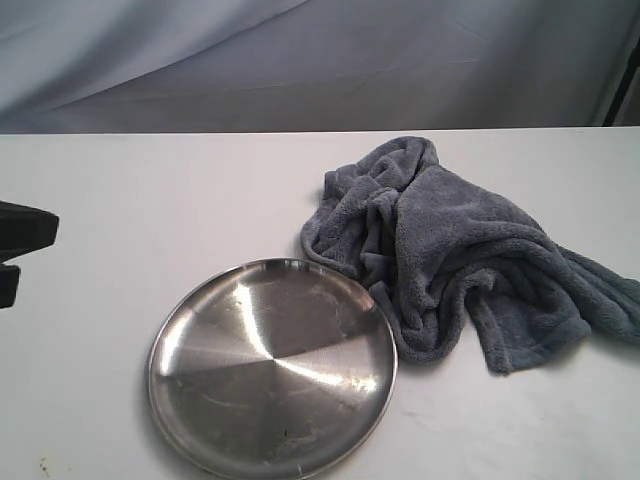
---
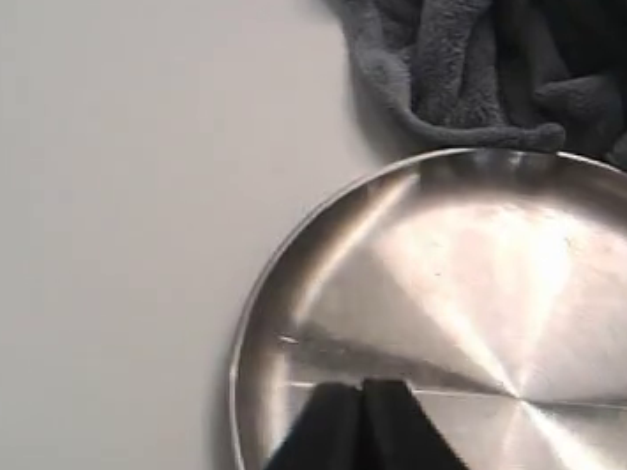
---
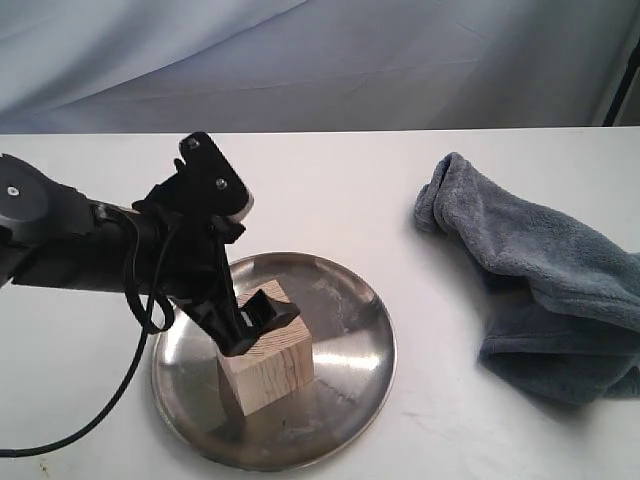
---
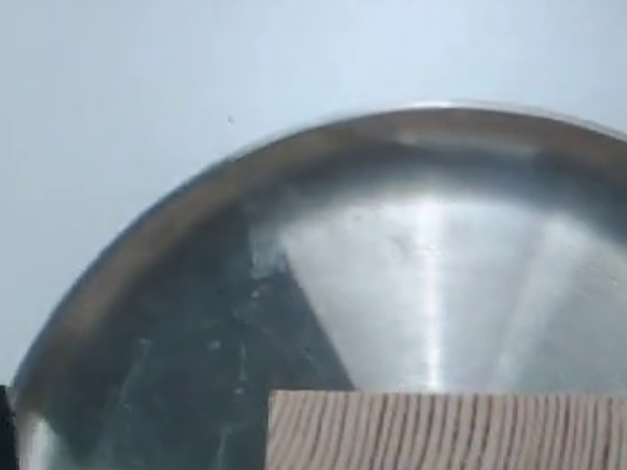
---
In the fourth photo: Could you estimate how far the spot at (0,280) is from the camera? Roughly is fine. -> 12 inches
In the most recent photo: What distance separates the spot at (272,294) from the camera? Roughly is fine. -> 11 inches
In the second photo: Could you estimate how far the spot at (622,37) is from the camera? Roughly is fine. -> 17 inches
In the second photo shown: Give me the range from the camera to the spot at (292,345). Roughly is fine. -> 16 inches
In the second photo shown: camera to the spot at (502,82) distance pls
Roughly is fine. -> 18 inches
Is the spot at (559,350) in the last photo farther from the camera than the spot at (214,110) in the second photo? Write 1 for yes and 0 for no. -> 0
